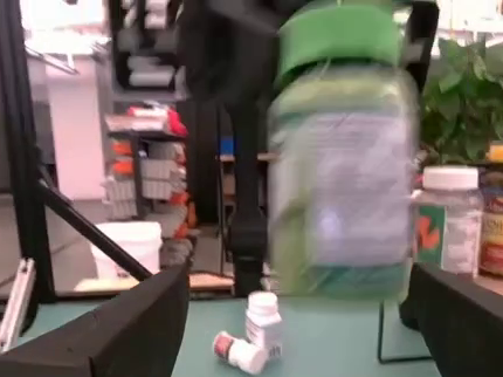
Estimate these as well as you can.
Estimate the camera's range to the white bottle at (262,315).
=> 49.5 centimetres from the camera.
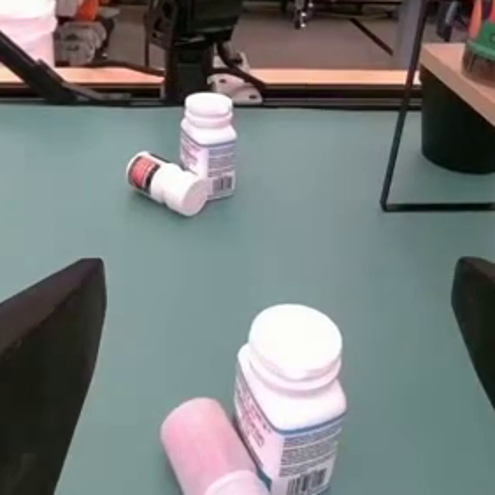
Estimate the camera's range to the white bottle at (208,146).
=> 46.2 centimetres from the camera.
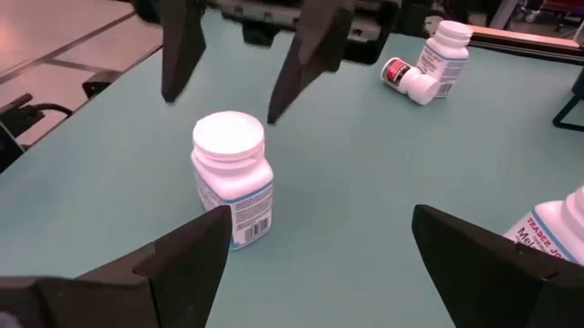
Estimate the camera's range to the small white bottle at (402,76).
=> 36.3 centimetres from the camera.
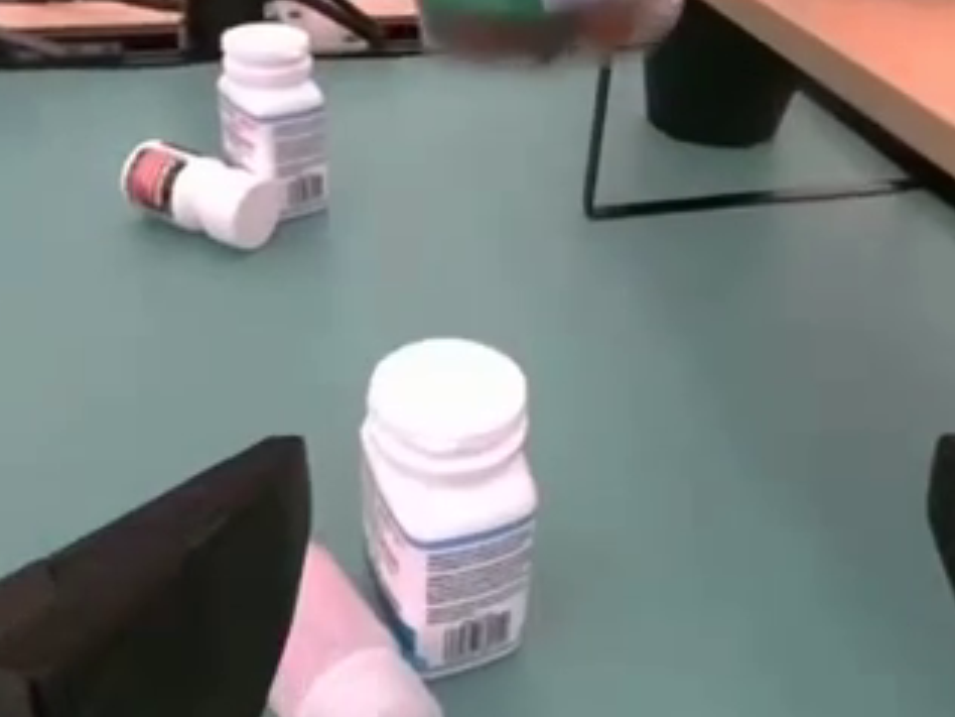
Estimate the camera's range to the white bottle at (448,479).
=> 23.4 centimetres from the camera.
